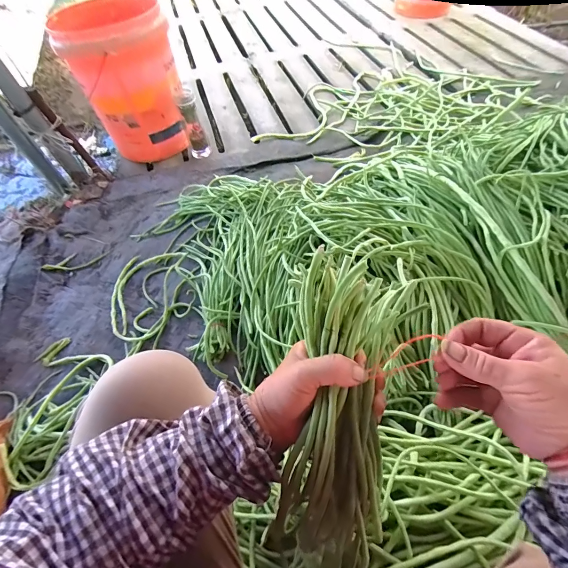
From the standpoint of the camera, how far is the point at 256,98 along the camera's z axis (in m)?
1.311

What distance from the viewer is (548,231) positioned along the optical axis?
0.576m

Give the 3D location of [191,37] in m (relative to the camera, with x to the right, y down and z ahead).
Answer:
(-0.474, -1.265, 1.740)

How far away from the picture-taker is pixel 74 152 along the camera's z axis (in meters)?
1.080

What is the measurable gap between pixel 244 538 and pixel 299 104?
129.6cm

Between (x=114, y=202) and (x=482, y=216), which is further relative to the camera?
(x=114, y=202)

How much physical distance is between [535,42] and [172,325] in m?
1.761

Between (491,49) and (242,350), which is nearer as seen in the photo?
(242,350)

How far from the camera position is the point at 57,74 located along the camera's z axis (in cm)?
216.2

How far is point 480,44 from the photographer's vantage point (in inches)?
54.62

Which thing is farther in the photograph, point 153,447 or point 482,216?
point 482,216

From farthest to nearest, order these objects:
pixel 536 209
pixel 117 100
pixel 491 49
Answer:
pixel 491 49
pixel 117 100
pixel 536 209

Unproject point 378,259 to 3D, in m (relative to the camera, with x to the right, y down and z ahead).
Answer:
(0.174, -0.044, 0.614)

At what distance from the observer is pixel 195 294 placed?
77.3 centimetres

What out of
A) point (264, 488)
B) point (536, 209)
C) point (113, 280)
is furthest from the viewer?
point (113, 280)

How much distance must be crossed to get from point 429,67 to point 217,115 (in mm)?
852

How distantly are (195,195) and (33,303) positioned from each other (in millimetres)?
489

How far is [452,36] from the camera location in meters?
1.427

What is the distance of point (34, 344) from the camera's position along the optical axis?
78.3 cm

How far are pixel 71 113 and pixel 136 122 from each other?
166.5 centimetres

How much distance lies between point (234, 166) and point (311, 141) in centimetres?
26.7

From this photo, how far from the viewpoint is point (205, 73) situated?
58.84 inches

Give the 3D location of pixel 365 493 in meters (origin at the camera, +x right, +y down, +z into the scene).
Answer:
(0.067, 0.173, 0.276)
